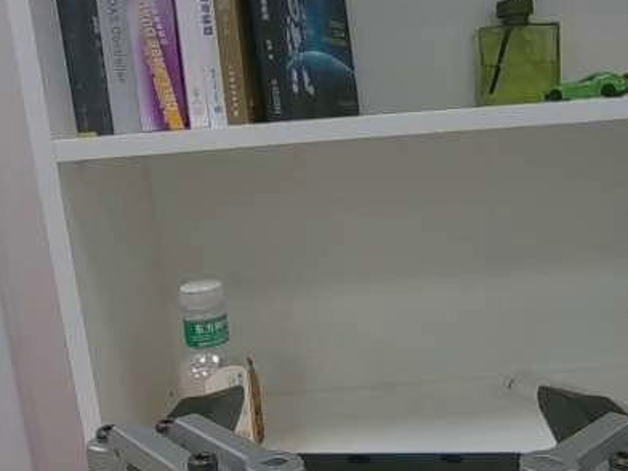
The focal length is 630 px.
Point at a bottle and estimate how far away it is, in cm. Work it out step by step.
Position in the image: (519, 52)
Endpoints: (476, 52), (559, 52)
Span in pixels = 559 - 476 = 83 px
Real span ≈ 9.2 cm
Distance = focal length × real span / span in pixels = 630 × 9.2 / 83 = 69.8 cm
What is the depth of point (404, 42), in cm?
73.1
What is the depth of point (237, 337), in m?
0.761
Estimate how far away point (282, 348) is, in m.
0.807
